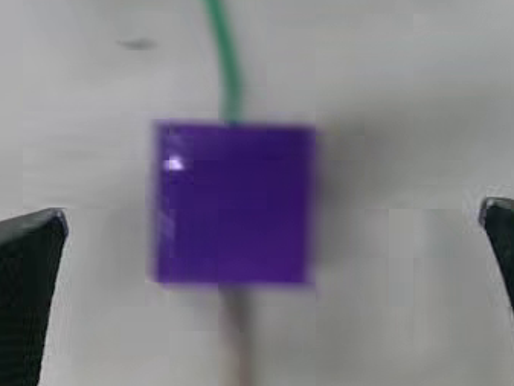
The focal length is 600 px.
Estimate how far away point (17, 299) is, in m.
0.080
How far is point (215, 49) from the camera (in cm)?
13.2
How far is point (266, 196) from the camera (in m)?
0.103
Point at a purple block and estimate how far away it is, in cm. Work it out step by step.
Position in the image: (234, 223)
Opposite edges: (231, 285), (236, 126)
Span in the image = √((236 - 231)² + (285 - 126)²) = 159 px
Real span ≈ 2.7 cm
Distance from the camera = focal length · real span / span in the image = 600 · 2.7 / 159 = 10.2 cm
